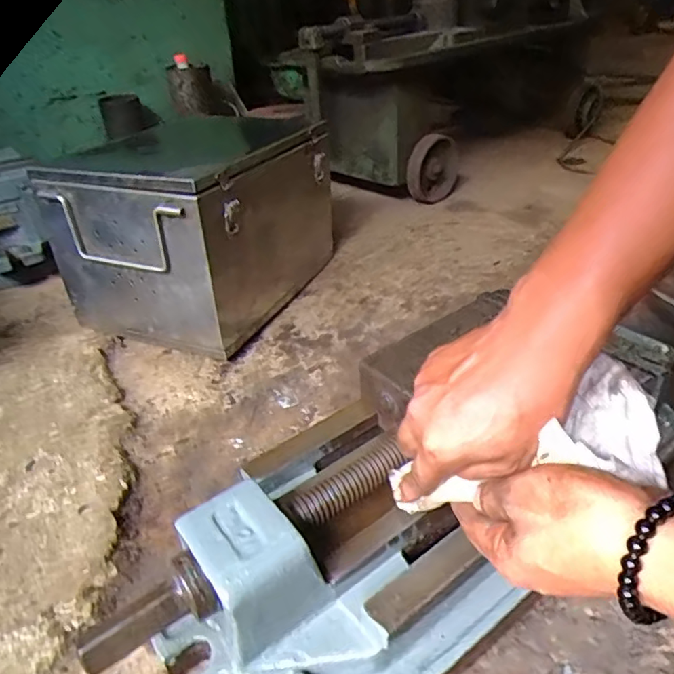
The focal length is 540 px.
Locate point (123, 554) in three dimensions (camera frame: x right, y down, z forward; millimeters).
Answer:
(-185, 188, 469)

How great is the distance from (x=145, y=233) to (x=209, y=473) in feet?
0.97

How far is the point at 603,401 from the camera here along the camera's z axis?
31.2cm

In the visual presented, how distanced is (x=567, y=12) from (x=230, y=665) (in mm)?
1585

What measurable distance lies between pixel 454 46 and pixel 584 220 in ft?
3.19

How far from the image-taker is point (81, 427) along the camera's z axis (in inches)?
23.58

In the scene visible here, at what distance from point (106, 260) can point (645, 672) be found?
693 millimetres

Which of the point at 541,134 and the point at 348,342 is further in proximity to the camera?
the point at 541,134

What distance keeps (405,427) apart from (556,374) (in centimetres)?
9.9

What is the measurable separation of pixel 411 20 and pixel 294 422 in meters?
0.92

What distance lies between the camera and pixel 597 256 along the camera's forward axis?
27.2 cm

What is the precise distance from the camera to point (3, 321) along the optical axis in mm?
863

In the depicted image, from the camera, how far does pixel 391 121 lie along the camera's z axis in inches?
40.00

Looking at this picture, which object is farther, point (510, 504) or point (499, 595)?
point (499, 595)

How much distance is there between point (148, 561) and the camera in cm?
47.0

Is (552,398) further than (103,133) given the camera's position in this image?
No

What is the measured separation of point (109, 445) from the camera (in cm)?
56.8

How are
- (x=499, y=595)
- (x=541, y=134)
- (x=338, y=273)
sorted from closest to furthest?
(x=499, y=595) < (x=338, y=273) < (x=541, y=134)

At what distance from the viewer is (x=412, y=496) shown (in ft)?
1.18

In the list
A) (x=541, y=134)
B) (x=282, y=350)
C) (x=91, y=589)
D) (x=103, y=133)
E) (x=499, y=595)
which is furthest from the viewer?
(x=103, y=133)

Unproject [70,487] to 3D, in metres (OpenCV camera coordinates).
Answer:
(-0.256, 0.145, 0.523)

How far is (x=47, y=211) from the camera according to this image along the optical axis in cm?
72.1

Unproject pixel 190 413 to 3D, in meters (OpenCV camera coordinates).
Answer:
(-0.171, 0.089, 0.634)
